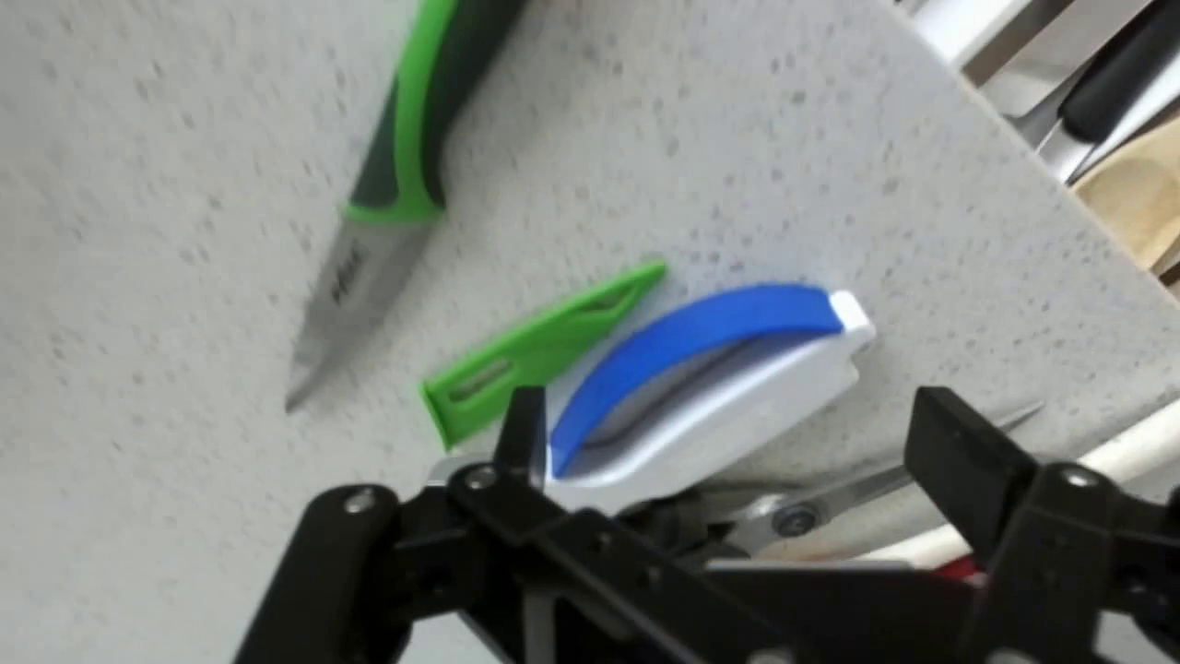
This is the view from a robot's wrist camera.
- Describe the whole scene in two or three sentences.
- A black gripper reaches over a pale speckled countertop holding a knife with a green and dark handle, a flat green piece, and a white object with a curved blue handle. A pointed metal tool with a pivot screw lies partly behind the gripper. More utensils, including a wooden spoon, are visible at the upper right.
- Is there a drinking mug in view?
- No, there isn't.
- Quick one: depth of the blue-and-white cutter near (747, 419)?
- Around 22.7 cm
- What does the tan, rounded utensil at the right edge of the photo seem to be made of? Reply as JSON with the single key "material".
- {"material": "wood"}
